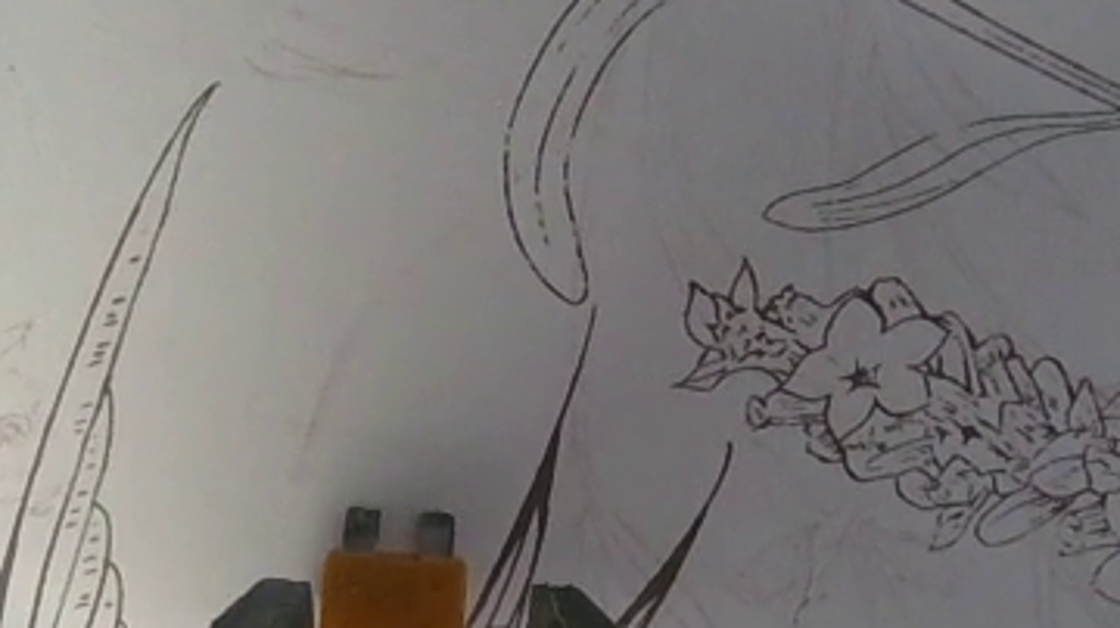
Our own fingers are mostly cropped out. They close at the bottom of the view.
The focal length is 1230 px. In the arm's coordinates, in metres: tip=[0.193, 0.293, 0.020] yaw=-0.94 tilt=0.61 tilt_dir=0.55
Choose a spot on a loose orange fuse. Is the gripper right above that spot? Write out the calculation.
Loose orange fuse: at (387, 592)
Spot straight below the gripper: (389, 610)
Error right in the picture ≈ 0.000 m
Error up in the picture ≈ 0.001 m
Picture right, in the arm's axes = (cos(yaw), sin(yaw)) = (cos(-0.94), sin(-0.94)) = (0.590, -0.808)
Picture up, in the arm's axes = (-sin(yaw), cos(yaw)) = (0.808, 0.590)
Move = error right × picture right + error up × picture up = 0.000 × (0.590, -0.808) + 0.001 × (0.808, 0.590) = (0.001, 0.001) m
Goal = tip + move = (0.193, 0.293) + (0.001, 0.001) = (0.194, 0.294) m
Distance to move = √(0.001² + 0.001²) = 0.001 m
Lined up (within 0.02 m)? 0.001 < 0.02, so yes
